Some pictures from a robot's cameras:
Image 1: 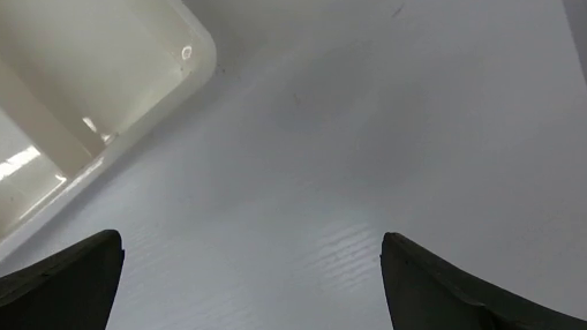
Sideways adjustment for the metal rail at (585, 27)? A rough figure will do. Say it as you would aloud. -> right twenty-three centimetres
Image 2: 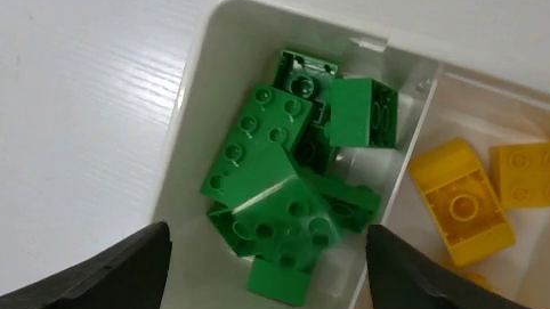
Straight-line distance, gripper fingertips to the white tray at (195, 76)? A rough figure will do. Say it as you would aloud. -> seven centimetres
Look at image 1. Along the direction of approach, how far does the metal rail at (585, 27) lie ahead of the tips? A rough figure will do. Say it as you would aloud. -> twenty-one centimetres
